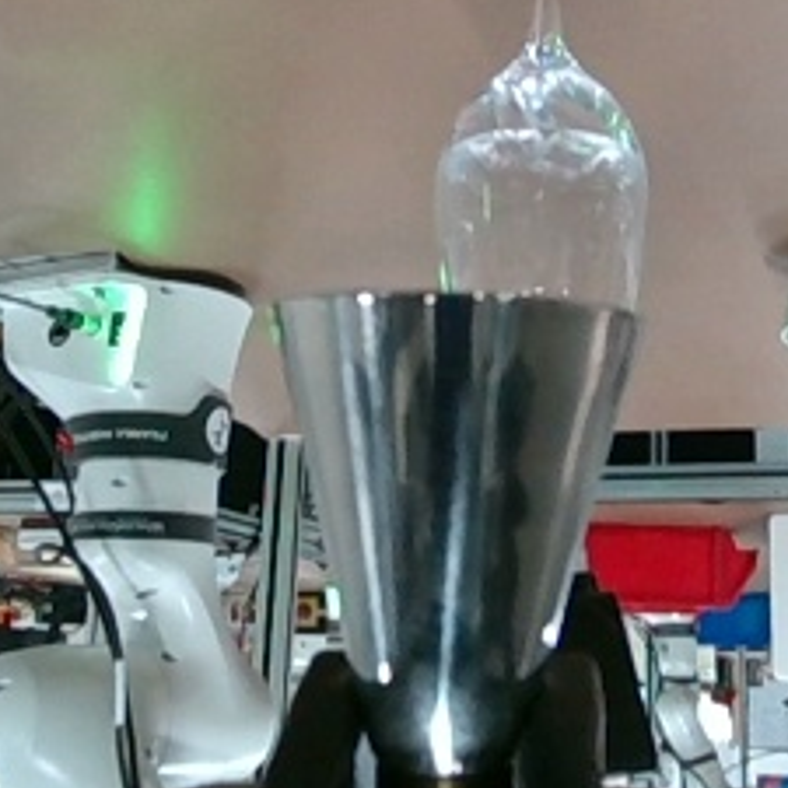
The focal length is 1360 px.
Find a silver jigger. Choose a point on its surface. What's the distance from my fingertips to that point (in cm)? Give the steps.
Where the fingertips would meet: pixel (447, 783), depth ≈ 16.4 cm
Silver jigger: pixel (457, 415), depth ≈ 13.4 cm
Ahead = object depth − fingertip depth = 13.4 − 16.4 = -3.0 cm
Right of the fingertips ≈ 0.3 cm
Down from the fingertips ≈ -4.8 cm
Total distance = √(ahead² + right² + down²) = √((-3.0)² + 0.3² + (-4.8)²) = 5.7 cm
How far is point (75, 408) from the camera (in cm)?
106.8
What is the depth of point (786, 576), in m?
2.443
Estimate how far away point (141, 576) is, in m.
1.021
